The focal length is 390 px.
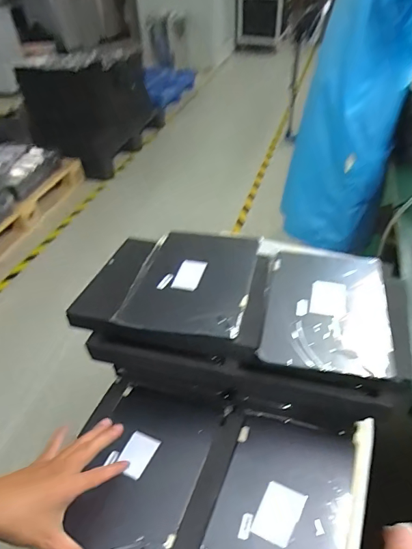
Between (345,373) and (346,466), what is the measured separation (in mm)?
140

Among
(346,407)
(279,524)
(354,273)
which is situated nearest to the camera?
(279,524)

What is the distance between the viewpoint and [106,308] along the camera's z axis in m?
0.57

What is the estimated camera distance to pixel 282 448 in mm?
520

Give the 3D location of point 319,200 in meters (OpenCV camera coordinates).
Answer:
(0.332, -0.204, 1.175)

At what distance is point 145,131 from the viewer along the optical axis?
2.73 m

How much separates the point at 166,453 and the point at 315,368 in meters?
0.25

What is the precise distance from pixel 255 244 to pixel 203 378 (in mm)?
266

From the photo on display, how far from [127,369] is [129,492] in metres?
0.18

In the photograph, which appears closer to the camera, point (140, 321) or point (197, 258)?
point (140, 321)

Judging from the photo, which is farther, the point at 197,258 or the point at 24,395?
the point at 24,395

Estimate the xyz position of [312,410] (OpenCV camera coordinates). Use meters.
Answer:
(0.151, 0.193, 0.519)

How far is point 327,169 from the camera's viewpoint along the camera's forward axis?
114.1 centimetres

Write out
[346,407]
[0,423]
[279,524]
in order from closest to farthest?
[279,524]
[346,407]
[0,423]

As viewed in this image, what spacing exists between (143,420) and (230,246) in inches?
12.45

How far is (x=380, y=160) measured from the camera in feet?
3.45

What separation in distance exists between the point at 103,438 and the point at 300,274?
367mm

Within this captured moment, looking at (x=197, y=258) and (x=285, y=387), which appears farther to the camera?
(x=197, y=258)

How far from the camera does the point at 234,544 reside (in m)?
0.43

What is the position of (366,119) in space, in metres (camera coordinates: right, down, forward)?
(0.399, -0.369, 1.028)

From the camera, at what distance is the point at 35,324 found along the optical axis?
1624mm

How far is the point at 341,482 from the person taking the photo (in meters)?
0.46

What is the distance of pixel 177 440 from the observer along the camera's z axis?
541mm
